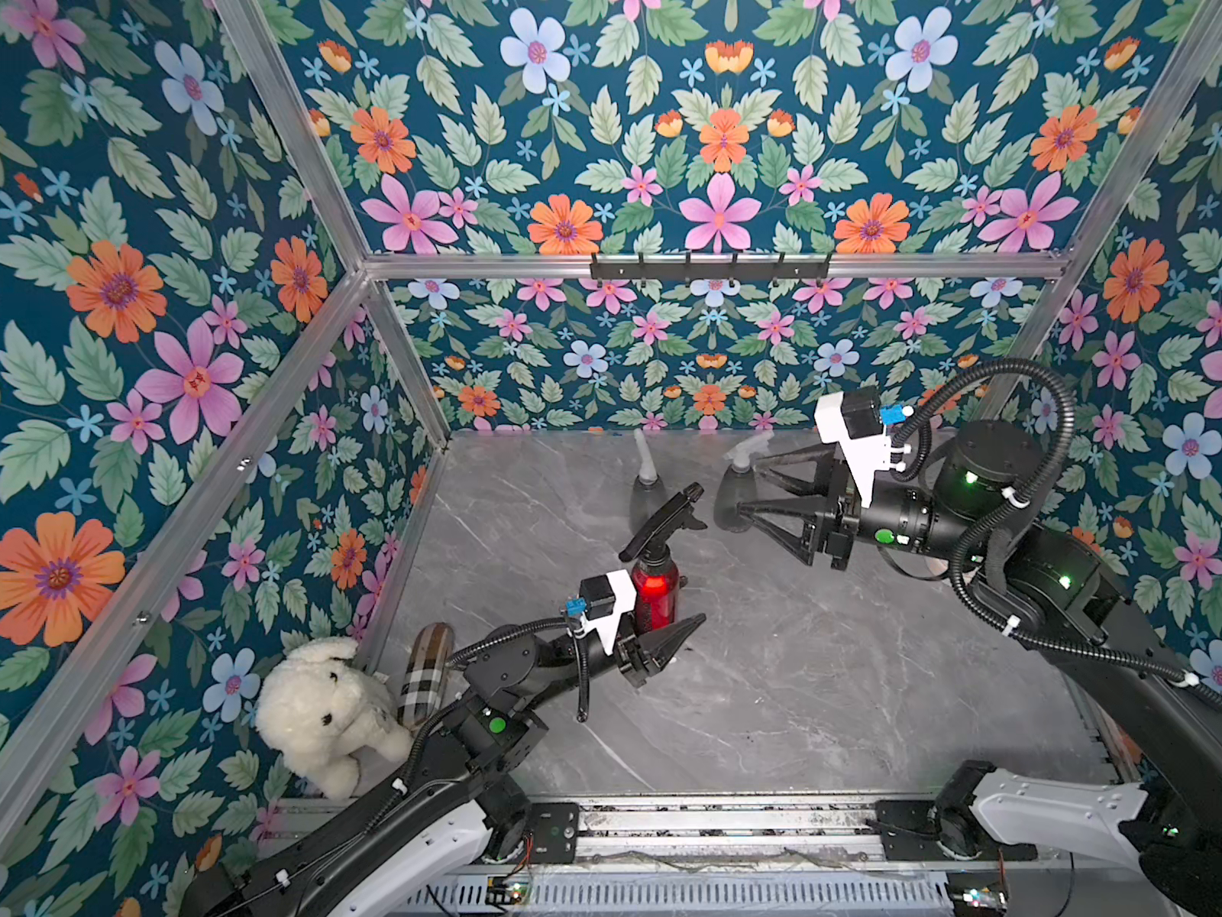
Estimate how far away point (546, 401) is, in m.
1.202
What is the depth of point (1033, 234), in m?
0.928
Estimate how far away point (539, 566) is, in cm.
103.2
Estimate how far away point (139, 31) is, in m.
0.587
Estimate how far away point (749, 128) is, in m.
0.800
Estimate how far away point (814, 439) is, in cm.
122.7
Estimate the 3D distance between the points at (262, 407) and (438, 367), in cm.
44.1
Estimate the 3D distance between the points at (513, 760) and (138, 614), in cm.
39.2
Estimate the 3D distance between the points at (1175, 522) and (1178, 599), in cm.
10.7
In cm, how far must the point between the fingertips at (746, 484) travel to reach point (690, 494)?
5.7
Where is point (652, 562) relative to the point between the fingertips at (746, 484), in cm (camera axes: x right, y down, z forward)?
-8.6, 7.0, -1.0
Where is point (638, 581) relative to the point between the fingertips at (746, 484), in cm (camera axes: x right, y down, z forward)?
-10.2, 9.2, 1.7
